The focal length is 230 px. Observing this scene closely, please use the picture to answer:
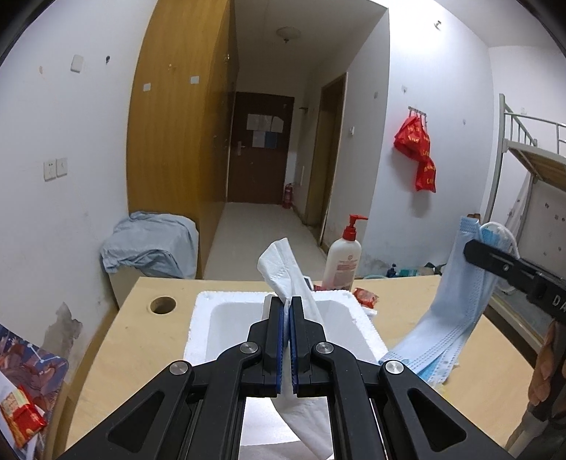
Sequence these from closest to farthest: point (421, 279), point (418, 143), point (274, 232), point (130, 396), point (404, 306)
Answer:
point (130, 396) → point (404, 306) → point (421, 279) → point (418, 143) → point (274, 232)

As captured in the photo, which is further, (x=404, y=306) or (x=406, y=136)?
(x=406, y=136)

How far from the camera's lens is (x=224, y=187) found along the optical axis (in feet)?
11.465

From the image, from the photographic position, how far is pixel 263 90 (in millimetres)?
3469

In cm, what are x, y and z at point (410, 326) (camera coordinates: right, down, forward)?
(28.7, 21.2, 41.2)

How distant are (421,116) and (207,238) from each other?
85.60 inches

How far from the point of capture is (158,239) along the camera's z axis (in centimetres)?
120.8

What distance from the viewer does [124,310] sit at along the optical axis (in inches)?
14.44

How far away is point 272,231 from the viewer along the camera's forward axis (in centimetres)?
294.6

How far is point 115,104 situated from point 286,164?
327.8 cm

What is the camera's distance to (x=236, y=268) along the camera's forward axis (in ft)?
6.553

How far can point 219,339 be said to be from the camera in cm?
20.6

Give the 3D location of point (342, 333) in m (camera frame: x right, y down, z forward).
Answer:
(0.065, 0.110, 0.219)

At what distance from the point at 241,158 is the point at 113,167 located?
2.877 meters

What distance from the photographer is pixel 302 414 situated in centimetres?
8.6

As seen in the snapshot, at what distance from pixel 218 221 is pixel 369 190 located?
1953 millimetres

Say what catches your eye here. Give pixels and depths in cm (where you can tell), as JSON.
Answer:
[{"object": "wooden desk", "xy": [136, 352], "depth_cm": 28.2}, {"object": "mask", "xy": [452, 301], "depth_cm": 14.4}, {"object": "white foam box", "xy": [206, 319], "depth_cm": 18.9}, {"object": "red packet", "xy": [21, 419]}, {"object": "white paper tissue", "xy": [283, 268], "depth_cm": 12.6}]

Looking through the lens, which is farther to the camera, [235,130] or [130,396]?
[235,130]
